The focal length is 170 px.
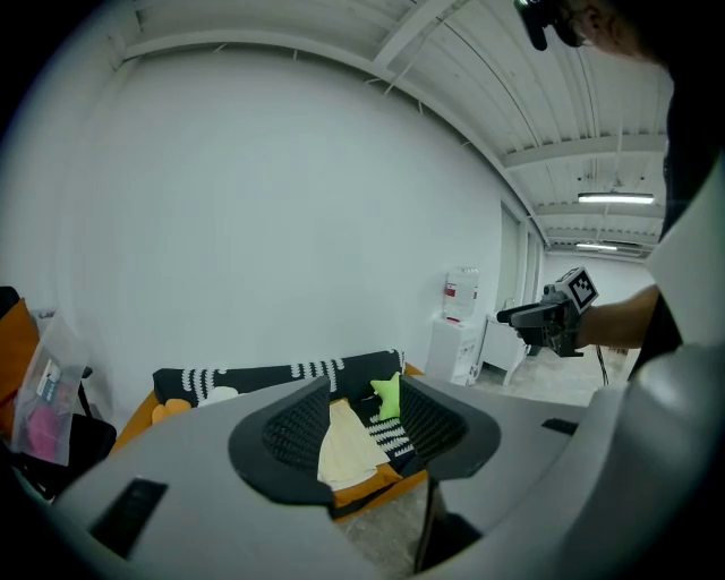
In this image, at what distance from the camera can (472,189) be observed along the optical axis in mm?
1602

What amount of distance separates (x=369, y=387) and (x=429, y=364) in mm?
702

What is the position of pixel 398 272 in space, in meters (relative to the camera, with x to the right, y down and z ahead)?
(0.249, -0.135, 1.191)

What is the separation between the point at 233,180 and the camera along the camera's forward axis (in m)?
0.671

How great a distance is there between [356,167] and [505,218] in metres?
3.022

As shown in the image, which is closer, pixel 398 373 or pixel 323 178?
pixel 323 178

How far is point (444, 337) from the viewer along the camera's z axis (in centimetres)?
132.3

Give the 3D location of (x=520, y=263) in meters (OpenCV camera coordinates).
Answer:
(3.427, -0.615, 2.926)

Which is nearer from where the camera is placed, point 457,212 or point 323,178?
point 323,178

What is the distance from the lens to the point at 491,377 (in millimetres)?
1813

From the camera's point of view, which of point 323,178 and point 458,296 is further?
point 458,296

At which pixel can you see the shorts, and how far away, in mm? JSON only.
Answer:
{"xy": [343, 448], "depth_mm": 553}

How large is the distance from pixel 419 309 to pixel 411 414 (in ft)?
4.337

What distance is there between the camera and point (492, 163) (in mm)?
1675

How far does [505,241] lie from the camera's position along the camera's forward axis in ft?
7.911

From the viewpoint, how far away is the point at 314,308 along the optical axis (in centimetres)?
95.0

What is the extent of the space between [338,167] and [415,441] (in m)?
1.210

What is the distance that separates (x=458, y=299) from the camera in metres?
1.290
